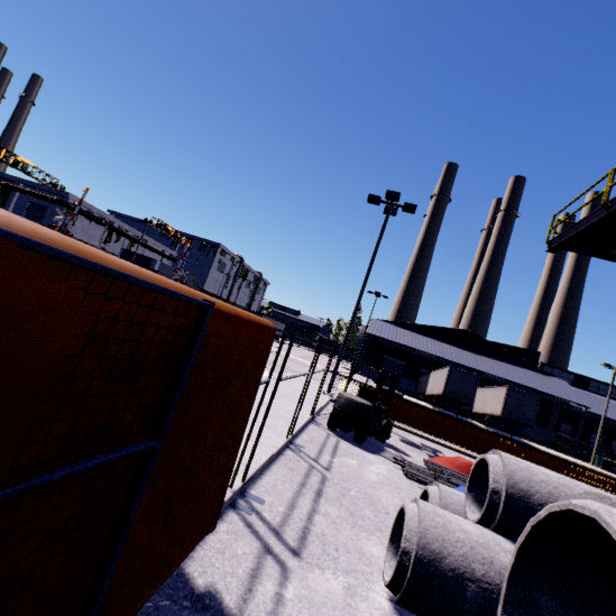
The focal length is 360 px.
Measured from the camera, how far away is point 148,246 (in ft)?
227

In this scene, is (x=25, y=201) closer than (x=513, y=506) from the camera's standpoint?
No

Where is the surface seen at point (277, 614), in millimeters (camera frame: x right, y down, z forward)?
(-268, 2600, 3154)

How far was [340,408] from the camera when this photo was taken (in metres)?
10.5

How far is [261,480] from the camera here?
18.4ft

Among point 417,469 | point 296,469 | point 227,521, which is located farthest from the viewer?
point 417,469

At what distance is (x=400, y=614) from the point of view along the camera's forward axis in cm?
380

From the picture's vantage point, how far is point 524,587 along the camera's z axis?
326 centimetres

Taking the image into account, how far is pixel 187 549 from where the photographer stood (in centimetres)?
285

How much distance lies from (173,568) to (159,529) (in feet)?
2.38

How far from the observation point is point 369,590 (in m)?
3.98

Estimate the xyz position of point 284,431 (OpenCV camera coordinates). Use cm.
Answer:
(-56, 279, 825)

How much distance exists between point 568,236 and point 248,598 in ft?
39.7

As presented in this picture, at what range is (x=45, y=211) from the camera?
5200 cm

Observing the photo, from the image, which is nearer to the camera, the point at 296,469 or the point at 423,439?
the point at 296,469

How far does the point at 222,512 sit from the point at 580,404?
47.2m

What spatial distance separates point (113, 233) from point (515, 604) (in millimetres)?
70185

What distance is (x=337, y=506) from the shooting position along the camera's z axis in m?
5.74

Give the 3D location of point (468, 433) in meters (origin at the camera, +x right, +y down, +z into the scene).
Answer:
(6.91, 5.44, 16.27)

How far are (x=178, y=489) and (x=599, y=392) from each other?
67.1 m

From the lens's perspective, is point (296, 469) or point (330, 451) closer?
point (296, 469)

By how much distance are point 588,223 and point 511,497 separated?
8.81m

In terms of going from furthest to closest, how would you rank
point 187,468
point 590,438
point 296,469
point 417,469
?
point 590,438 → point 417,469 → point 296,469 → point 187,468
